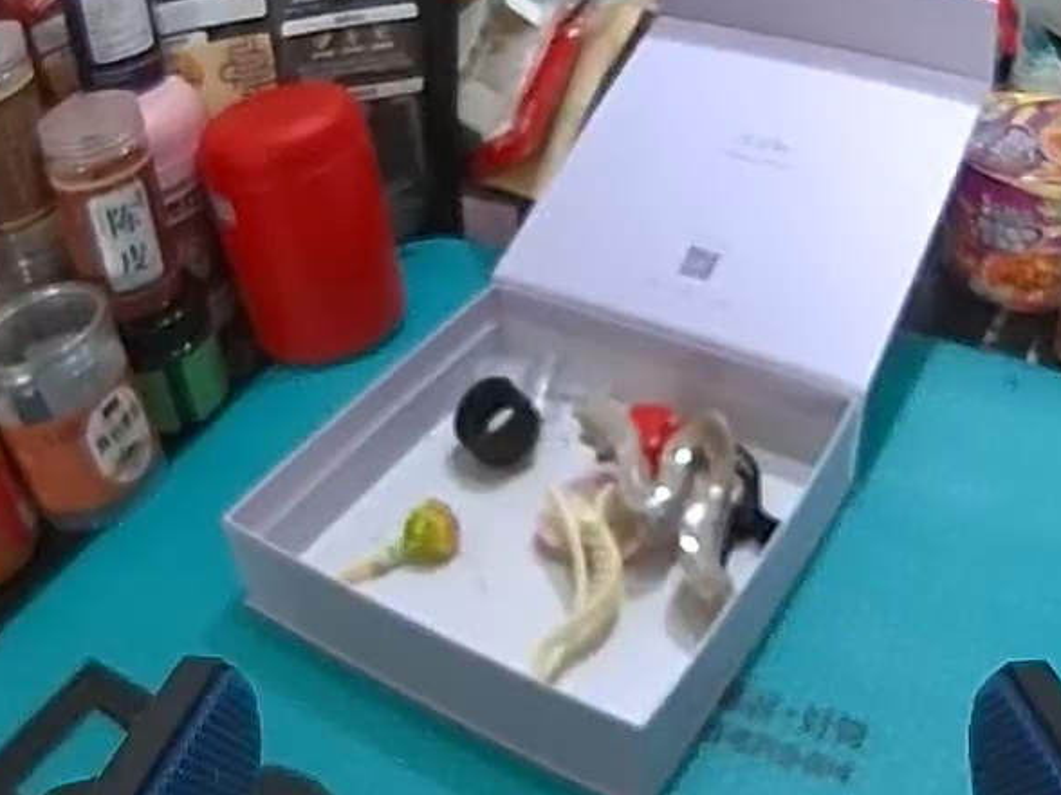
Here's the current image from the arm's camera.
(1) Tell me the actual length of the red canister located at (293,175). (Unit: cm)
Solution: 16.5 cm
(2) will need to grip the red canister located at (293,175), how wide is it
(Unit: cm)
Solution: 9.9 cm
